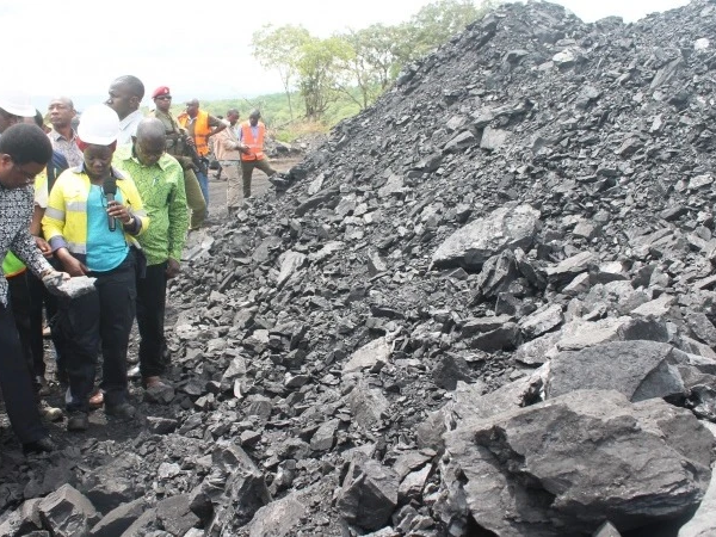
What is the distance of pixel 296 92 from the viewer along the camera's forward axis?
135 feet

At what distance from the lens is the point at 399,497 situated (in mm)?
3148

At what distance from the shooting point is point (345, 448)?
388 centimetres

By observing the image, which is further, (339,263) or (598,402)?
(339,263)

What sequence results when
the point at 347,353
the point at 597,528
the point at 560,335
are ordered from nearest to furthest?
the point at 597,528
the point at 560,335
the point at 347,353

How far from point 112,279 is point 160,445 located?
1220mm

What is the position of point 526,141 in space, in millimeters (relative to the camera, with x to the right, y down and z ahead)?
(1928, -1455, 7979)

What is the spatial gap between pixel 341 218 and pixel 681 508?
602 cm

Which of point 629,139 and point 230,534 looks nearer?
point 230,534

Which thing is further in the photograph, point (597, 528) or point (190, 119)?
point (190, 119)

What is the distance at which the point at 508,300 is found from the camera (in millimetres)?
5029

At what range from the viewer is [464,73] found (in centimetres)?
1071

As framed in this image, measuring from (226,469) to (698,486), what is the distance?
7.63 ft

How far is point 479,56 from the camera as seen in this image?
10961 mm

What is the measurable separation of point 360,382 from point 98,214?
7.04 feet

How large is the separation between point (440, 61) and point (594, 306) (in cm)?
822

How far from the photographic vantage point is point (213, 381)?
5.32 m

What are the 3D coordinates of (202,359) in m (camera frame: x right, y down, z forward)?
(-1.36, 0.80, 5.97)

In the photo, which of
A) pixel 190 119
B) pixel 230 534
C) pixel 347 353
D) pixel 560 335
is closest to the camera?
pixel 230 534

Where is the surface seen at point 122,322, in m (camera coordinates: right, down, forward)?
(-1.72, 0.40, 4.96)

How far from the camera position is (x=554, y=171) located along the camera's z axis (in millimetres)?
7272

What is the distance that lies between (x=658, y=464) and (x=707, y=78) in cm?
668

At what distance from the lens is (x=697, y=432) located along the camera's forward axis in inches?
114
